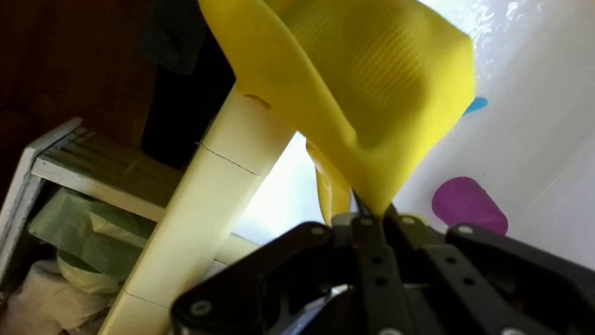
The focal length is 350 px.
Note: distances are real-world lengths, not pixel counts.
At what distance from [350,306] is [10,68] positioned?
134.5 cm

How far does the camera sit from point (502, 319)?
7.2cm

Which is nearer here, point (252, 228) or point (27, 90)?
point (252, 228)

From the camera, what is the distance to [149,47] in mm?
980

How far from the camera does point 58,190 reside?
0.383 meters

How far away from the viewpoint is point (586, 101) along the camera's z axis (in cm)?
46.8

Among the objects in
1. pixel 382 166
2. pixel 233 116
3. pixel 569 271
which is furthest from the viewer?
pixel 233 116

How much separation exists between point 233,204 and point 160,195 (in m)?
0.183

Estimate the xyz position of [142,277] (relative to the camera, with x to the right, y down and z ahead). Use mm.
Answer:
(-132, 94, 298)

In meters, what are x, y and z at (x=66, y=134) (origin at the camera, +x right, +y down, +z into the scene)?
(-0.274, -0.038, 0.416)

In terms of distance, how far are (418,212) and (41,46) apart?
115.3 centimetres

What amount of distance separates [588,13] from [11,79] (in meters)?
1.385

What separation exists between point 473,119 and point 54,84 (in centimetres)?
118.2

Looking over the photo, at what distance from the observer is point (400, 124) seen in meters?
0.145

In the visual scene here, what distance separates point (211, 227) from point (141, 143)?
95.4 centimetres

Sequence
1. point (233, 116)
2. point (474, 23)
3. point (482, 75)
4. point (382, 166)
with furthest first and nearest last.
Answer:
point (482, 75), point (474, 23), point (233, 116), point (382, 166)

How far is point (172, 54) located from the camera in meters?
0.986

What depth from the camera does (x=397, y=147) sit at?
0.143 metres

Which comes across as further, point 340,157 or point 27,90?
point 27,90

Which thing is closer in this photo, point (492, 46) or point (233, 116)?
point (233, 116)

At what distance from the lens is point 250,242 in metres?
0.329

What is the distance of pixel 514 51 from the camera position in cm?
43.3

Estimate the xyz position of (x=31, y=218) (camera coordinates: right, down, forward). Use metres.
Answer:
(-0.305, 0.058, 0.404)
